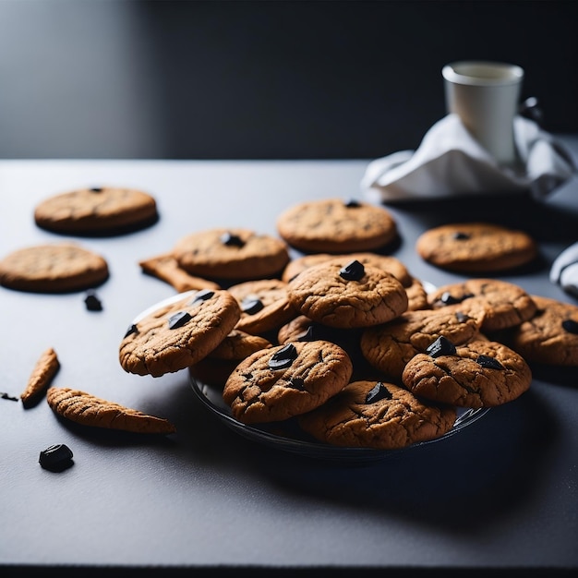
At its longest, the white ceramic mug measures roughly 10.7cm.
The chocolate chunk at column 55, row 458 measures 2.1cm across.
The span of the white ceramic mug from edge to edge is 7.4cm.
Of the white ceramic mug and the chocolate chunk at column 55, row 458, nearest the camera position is the chocolate chunk.
